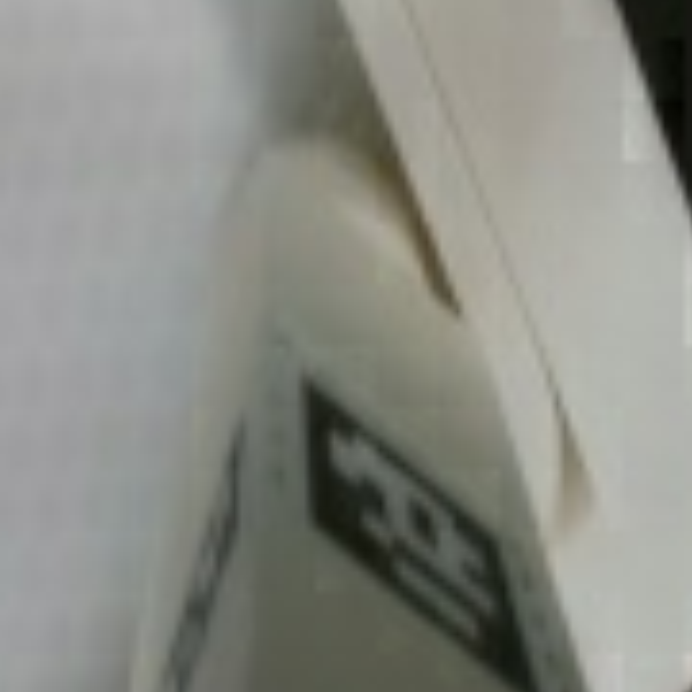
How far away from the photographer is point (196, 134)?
0.570 feet

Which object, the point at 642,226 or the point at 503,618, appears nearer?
the point at 503,618

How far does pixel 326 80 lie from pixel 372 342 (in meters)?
0.051

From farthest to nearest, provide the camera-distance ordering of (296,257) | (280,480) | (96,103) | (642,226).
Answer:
(96,103), (642,226), (296,257), (280,480)

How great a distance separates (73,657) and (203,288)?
0.039 metres

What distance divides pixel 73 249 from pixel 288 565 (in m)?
0.101

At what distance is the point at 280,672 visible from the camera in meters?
0.072

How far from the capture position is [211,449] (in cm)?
11.6

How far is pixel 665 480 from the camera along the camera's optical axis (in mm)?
156

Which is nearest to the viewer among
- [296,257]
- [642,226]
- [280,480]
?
[280,480]

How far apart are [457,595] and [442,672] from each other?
0.012 meters

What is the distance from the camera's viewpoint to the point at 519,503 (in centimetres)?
12.2

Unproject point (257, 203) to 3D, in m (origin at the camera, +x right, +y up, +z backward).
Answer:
(-0.011, 0.010, -0.151)

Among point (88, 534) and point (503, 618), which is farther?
point (88, 534)

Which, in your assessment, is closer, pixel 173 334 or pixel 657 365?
pixel 657 365

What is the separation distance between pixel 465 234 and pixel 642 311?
2.3 centimetres

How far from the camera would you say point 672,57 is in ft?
0.578

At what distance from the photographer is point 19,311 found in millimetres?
176

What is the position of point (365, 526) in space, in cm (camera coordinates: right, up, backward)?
(0.2, -0.8, -9.5)

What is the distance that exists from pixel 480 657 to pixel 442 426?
32mm

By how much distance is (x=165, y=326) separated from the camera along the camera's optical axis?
0.178m

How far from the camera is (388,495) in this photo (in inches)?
4.03

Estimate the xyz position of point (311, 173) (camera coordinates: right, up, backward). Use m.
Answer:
(-0.005, 0.013, -0.160)
